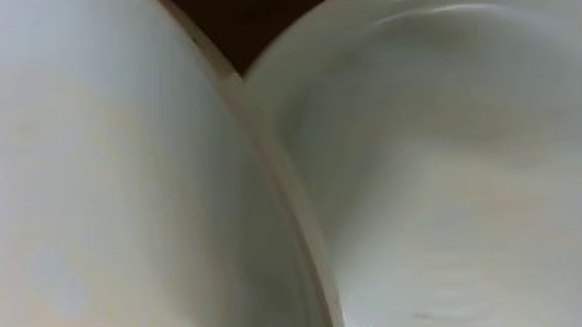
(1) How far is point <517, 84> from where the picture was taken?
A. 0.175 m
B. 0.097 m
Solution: A.
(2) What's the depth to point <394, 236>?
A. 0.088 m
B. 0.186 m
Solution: B.
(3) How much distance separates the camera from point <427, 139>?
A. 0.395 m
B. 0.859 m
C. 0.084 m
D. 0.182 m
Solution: D.
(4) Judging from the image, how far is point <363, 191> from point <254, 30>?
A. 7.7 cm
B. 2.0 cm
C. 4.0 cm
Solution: A.
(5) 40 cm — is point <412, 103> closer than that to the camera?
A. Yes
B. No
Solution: A.
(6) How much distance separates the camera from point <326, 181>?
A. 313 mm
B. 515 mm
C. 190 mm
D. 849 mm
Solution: C.
